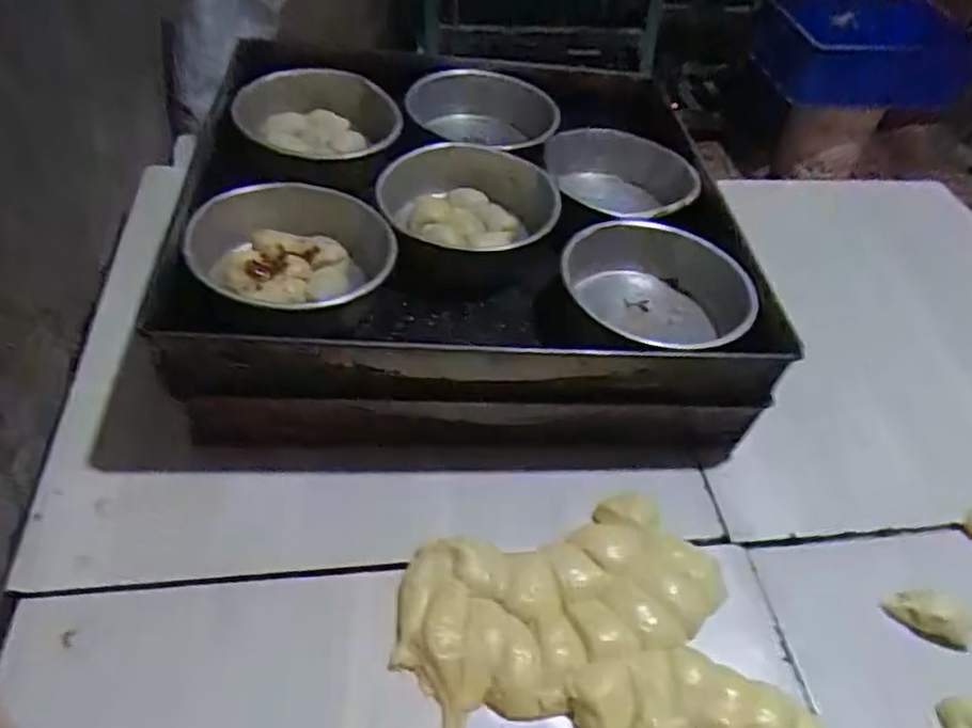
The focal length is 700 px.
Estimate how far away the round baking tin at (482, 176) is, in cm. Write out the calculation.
Opposite edges: (377, 178), (558, 218)
Real size ≈ 16.9 cm
Size in pixels = √((558 − 377)² + (218 − 178)²) = 185 px
Distance from the camera = focal length × real size ÷ size in pixels = 700 × 16.9 ÷ 185 = 63.9 cm
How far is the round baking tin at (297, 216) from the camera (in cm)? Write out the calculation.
Opposite edges: (181, 247), (397, 247)
Real size ≈ 17.1 cm
Size in pixels = 397 − 181 = 216 px
Distance from the camera = focal length × real size ÷ size in pixels = 700 × 17.1 ÷ 216 = 55.4 cm
